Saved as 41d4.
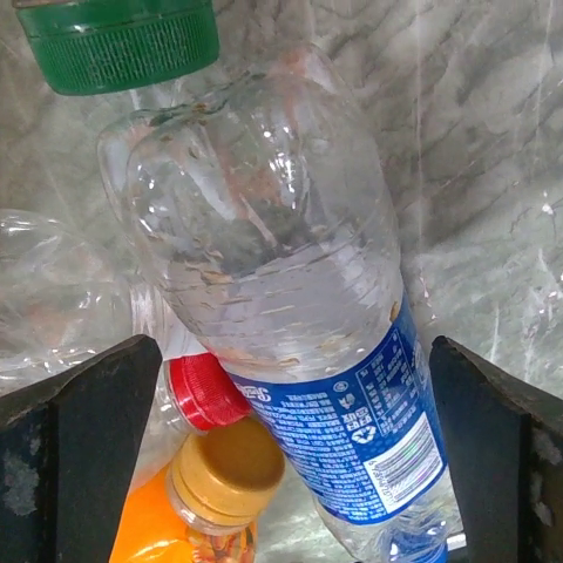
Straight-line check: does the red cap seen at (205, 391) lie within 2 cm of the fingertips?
no

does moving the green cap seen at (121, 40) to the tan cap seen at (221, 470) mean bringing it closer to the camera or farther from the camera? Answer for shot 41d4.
farther

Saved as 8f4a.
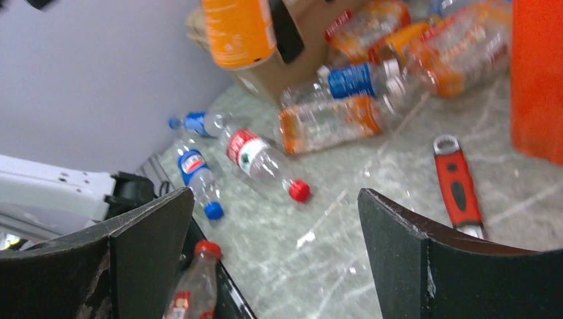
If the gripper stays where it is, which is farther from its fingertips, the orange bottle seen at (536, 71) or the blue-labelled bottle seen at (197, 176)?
blue-labelled bottle

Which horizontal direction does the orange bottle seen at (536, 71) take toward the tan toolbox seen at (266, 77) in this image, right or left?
left

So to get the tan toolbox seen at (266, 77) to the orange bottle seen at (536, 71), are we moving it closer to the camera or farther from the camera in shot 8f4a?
closer

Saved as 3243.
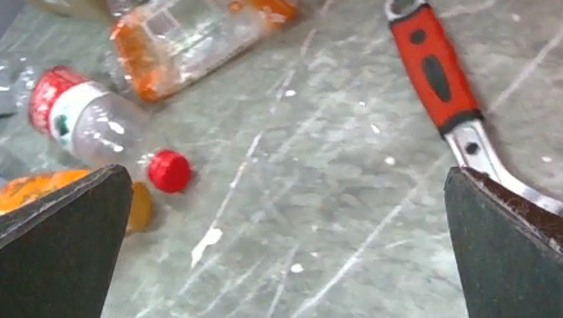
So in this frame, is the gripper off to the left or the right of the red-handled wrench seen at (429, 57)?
left

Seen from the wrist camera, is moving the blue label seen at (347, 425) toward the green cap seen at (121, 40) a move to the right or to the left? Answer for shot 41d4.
left

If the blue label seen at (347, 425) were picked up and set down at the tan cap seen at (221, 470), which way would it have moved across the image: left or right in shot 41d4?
left

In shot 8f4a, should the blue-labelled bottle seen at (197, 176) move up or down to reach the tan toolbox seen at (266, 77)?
up

